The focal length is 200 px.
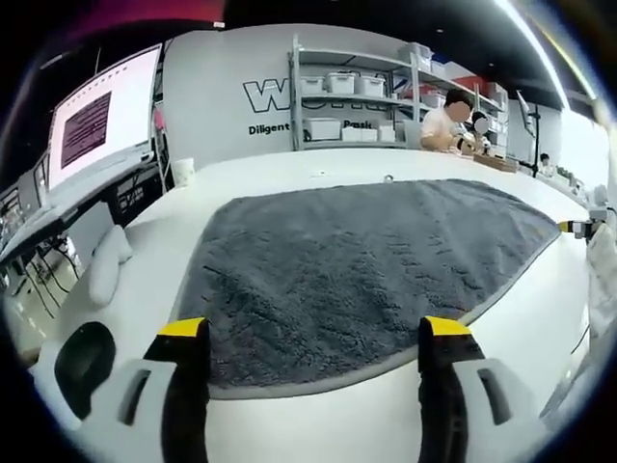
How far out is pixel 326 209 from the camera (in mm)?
291

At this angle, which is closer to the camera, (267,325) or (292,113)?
(267,325)

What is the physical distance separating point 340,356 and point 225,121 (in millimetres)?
2842

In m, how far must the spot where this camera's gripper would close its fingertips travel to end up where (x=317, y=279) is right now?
0.044

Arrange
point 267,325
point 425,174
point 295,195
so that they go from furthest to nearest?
point 425,174
point 295,195
point 267,325

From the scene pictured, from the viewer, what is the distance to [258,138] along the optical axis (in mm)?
2460

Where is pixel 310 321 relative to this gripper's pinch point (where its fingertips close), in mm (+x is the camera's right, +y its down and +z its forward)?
(2, 11, 5)

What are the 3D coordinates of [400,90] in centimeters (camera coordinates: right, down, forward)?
(140.5, -222.5, 244.7)

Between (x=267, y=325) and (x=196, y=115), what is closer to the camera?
(x=267, y=325)

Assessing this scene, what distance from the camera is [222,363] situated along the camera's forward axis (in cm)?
9.8

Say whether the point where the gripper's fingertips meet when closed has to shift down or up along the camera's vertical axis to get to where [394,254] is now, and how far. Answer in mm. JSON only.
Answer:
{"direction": "up", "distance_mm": 27}

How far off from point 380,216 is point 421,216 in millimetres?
64

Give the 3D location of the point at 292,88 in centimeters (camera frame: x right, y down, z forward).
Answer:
(-24.9, -182.1, 214.7)

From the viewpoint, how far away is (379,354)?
4.00 inches

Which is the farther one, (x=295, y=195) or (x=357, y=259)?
(x=295, y=195)

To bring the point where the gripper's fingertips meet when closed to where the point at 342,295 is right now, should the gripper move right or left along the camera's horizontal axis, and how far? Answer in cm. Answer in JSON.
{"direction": "right", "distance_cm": 2.6}

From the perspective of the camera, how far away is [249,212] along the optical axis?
29.8cm

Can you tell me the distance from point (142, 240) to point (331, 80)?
227.8 cm

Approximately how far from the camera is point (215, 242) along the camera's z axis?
22.5cm

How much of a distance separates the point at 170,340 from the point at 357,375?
10.2 centimetres

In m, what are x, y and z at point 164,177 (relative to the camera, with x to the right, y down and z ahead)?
(-1.897, -0.687, 2.052)

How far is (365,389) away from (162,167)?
2878 millimetres

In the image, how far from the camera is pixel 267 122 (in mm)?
2394

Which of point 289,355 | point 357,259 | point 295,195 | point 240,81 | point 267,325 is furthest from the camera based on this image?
point 240,81

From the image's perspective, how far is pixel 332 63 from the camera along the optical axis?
2.016 m

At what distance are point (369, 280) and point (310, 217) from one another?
13.5cm

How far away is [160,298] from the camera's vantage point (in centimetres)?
14.7
